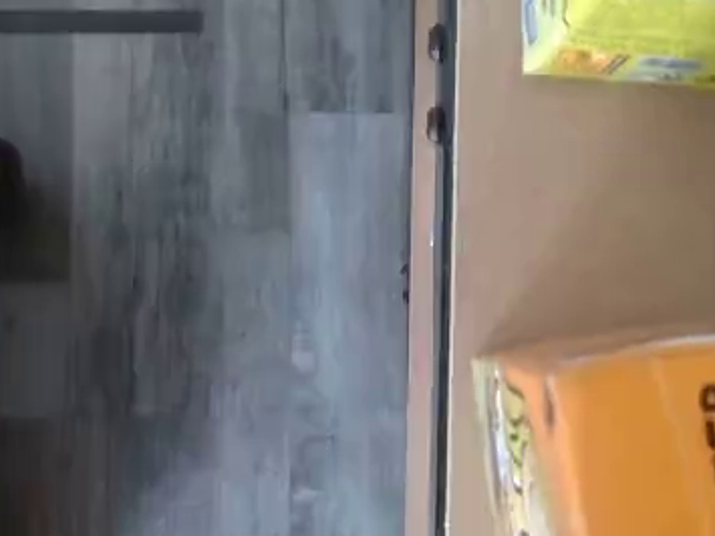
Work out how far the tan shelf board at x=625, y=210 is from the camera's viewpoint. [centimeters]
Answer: Roughly 27 centimeters.
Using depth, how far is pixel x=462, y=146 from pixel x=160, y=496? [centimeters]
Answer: They're about 77 centimeters apart.
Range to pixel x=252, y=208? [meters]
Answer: About 1.01 meters from the camera.
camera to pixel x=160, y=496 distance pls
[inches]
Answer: About 39 inches.
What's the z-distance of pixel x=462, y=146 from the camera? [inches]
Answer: Somewhere near 11 inches.
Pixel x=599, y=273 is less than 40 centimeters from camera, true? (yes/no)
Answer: yes
